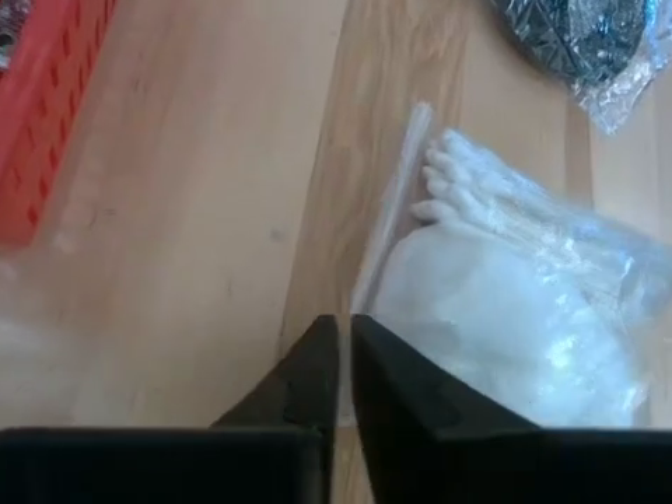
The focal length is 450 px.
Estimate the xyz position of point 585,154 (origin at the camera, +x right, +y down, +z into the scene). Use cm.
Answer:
(9.5, -3.7, 17.8)

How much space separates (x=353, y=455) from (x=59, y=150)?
0.110 metres

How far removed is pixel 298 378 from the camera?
0.233 ft

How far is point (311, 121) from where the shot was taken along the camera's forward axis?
0.144 m

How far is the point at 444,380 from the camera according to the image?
0.239 feet

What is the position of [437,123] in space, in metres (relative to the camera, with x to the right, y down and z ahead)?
(0.035, -0.044, 0.159)

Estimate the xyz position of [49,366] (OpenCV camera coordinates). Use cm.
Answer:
(-6.9, 2.7, 10.4)

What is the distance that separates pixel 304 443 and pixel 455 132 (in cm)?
13.0

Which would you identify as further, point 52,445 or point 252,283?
point 252,283

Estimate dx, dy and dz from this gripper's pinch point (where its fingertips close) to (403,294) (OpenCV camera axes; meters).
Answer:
(0.015, -0.009, 0.012)

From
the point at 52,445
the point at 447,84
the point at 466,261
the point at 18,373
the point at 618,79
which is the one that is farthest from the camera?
the point at 618,79

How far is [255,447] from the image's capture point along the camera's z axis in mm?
34

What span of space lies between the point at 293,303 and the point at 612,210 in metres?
0.128

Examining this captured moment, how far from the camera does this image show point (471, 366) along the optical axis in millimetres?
117

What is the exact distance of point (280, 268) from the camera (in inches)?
5.07

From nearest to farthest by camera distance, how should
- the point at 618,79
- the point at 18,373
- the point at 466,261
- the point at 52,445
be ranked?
the point at 52,445
the point at 18,373
the point at 466,261
the point at 618,79

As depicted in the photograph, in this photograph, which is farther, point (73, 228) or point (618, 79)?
point (618, 79)

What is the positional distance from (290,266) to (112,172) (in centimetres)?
5.5

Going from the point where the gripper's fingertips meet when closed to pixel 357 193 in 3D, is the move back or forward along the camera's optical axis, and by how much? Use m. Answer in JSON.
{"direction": "forward", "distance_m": 0.033}

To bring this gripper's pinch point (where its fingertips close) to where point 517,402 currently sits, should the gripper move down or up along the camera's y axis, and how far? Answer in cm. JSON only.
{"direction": "down", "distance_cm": 1.8}

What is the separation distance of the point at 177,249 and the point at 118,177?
26mm

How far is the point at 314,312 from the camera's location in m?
0.129

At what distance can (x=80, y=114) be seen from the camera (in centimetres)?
12.0

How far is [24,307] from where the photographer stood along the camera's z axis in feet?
0.344

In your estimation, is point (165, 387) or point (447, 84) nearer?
point (165, 387)

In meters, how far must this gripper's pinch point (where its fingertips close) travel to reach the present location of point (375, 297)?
0.020

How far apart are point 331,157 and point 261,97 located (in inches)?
1.12
